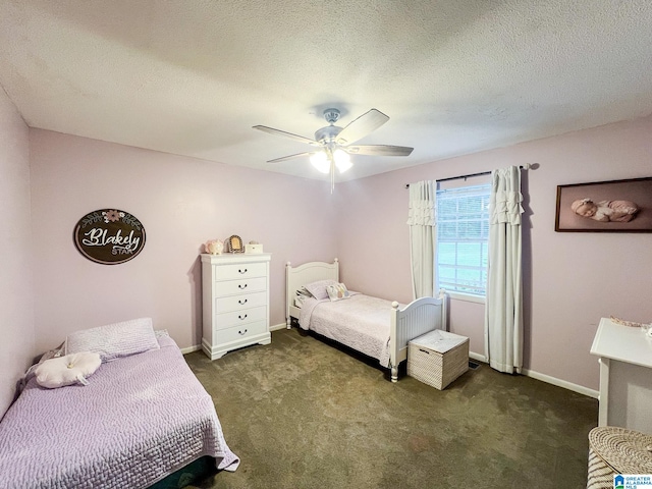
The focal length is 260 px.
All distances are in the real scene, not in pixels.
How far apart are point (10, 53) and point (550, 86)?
120 inches

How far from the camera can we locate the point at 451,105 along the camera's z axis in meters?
1.93

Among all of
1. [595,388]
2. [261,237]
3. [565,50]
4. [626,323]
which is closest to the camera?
[565,50]

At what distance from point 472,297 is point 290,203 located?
2.81 metres

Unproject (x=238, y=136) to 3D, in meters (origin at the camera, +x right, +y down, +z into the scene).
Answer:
(-0.83, -1.03, 2.52)

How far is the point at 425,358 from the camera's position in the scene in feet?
8.37

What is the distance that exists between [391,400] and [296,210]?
290cm

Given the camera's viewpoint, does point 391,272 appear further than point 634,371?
Yes

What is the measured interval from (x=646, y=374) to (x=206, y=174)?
160 inches

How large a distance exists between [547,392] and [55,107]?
470 centimetres

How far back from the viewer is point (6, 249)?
1728mm

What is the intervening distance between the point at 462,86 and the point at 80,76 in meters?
2.33

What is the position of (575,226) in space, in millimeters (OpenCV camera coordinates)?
(2276, -163, 2410)

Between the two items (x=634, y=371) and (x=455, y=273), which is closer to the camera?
(x=634, y=371)

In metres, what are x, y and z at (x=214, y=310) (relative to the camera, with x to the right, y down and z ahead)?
(-1.30, 0.76, 3.06)

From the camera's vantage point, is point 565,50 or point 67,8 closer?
point 67,8

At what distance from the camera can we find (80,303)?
2.58 m

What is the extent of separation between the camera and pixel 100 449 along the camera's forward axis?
1272 mm

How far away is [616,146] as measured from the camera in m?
2.21

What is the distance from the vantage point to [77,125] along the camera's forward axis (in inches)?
90.3

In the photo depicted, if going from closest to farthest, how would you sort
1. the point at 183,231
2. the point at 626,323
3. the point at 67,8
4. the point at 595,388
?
the point at 67,8, the point at 626,323, the point at 595,388, the point at 183,231

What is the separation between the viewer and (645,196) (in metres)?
2.09

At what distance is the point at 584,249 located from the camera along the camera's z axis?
238 centimetres
